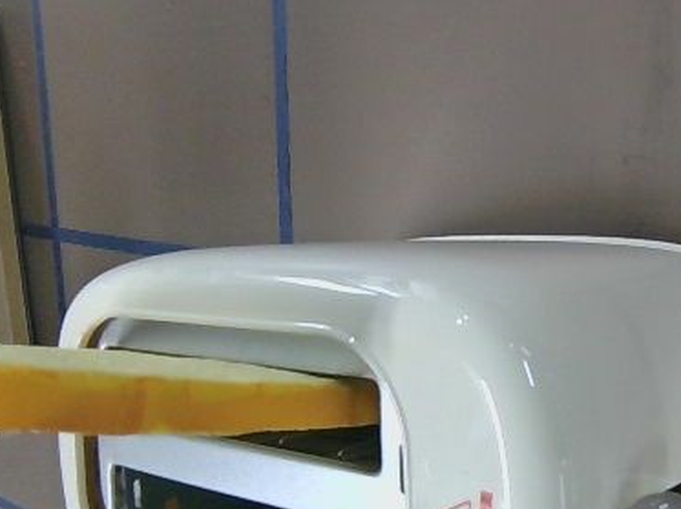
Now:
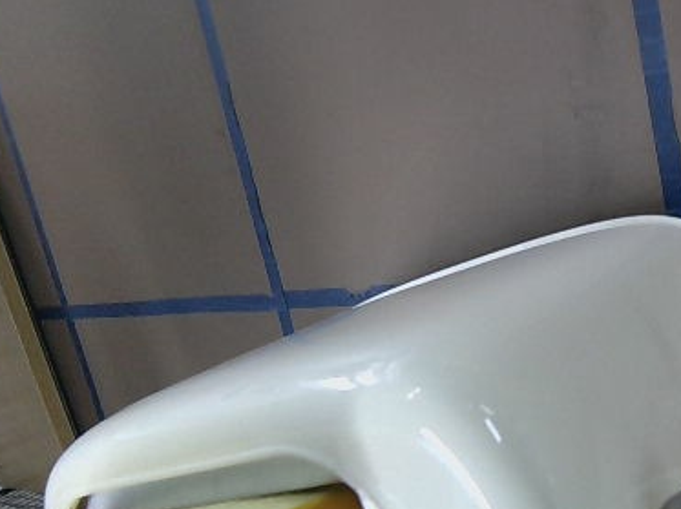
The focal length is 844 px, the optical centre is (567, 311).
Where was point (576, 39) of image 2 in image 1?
[639, 93]
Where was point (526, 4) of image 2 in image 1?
[600, 51]
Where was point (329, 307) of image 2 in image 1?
hidden
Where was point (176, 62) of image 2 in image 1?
[236, 22]
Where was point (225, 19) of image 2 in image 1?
out of view
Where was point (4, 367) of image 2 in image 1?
out of view
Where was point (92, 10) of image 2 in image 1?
out of view
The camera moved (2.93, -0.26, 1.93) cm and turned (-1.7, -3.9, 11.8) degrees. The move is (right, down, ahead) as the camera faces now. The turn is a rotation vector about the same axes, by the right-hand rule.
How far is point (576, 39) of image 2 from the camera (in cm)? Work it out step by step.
In image 1: (639, 93)
Lens distortion: small
With the camera's turn undone = (639, 93) rotated by (1.7, 3.9, -11.8) degrees = (648, 49)
Disparity in x = 648 − 576 = 72 px
Pixels from centre = 648 − 567 = 81 px
Depth = (focal length × move right − pixels from centre × move ahead) ÷ disparity = (844 × 2.93 − 81 × 1.93) ÷ 72 = (2472.92 − 156.33) ÷ 72 = 2316.59 ÷ 72 = 32.2 cm
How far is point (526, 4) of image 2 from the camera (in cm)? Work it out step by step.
In image 1: (600, 51)
Lens distortion: small
With the camera's turn undone = (600, 51) rotated by (1.7, 3.9, -11.8) degrees = (601, 15)
Disparity in x = 601 − 526 = 75 px
Pixels from centre = 601 − 567 = 34 px
Depth = (focal length × move right − pixels from centre × move ahead) ÷ disparity = (844 × 2.93 − 34 × 1.93) ÷ 75 = (2472.92 − 65.62) ÷ 75 = 2407.3 ÷ 75 = 32.1 cm
